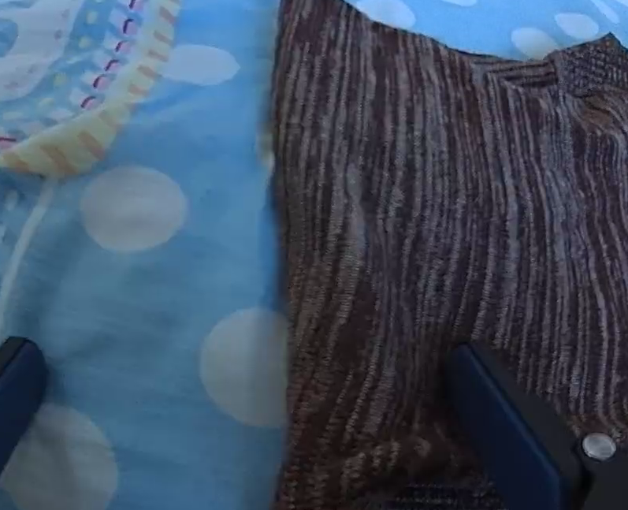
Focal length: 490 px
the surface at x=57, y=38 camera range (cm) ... 16.0
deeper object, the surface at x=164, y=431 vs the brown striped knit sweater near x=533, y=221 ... brown striped knit sweater near x=533, y=221
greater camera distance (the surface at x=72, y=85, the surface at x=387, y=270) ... surface at x=72, y=85
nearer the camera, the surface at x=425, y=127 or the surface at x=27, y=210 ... surface at x=27, y=210
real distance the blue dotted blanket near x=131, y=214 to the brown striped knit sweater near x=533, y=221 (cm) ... 11.4
